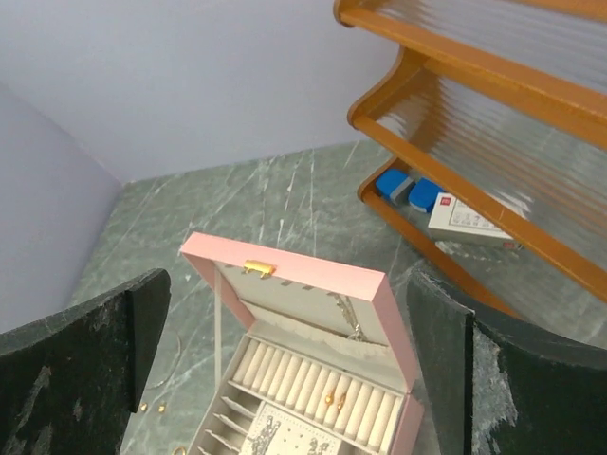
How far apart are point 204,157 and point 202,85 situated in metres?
0.209

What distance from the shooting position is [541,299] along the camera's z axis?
488mm

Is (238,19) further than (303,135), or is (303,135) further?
(303,135)

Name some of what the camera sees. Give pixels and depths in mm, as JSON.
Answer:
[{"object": "box", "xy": [292, 263], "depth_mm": 368}]

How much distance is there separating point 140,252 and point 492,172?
2.272ft

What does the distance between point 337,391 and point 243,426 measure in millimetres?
133

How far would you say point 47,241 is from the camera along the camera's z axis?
0.890m

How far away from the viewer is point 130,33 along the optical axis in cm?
66.3

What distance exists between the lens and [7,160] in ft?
2.726

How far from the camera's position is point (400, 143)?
49.8cm

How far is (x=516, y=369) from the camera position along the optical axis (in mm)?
74

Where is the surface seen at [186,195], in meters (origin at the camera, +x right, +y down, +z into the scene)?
(-0.259, -0.070, 0.910)

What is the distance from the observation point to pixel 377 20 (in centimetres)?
41.0

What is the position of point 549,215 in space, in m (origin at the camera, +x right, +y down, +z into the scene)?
(0.316, -0.015, 0.526)

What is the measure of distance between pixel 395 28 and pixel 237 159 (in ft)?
1.817

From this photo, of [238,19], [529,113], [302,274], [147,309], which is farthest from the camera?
[238,19]

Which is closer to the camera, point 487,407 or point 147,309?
point 487,407

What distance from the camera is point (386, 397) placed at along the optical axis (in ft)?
1.449
